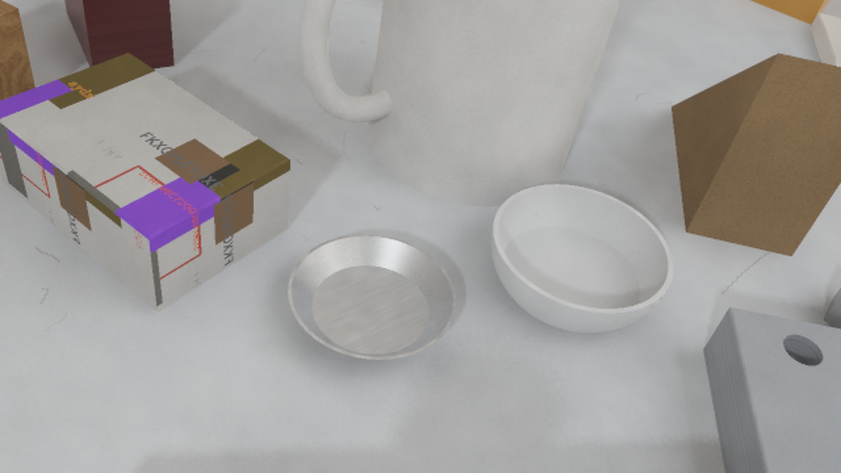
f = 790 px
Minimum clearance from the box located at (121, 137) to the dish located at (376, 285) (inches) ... 0.8
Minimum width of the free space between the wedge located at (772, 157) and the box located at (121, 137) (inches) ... 6.3
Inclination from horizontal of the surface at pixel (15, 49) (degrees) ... 90
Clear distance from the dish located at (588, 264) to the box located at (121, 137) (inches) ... 2.9
